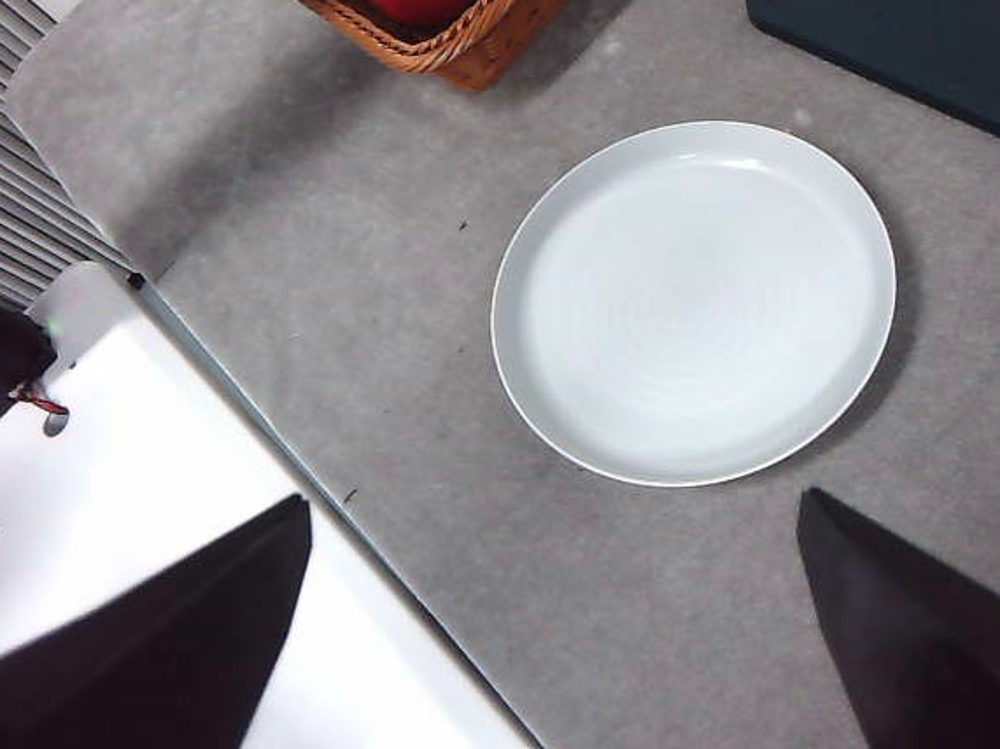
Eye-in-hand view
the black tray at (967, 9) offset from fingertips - right: 201 millimeters, up: 77 millimeters, forward: 312 millimeters
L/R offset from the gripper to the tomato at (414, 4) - left: 82 millimeters
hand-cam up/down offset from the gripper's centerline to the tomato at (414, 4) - up: 80 millimeters
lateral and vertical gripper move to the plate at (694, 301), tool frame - right: 66 millimeters, down: 52 millimeters
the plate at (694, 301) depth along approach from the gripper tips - 249 millimeters
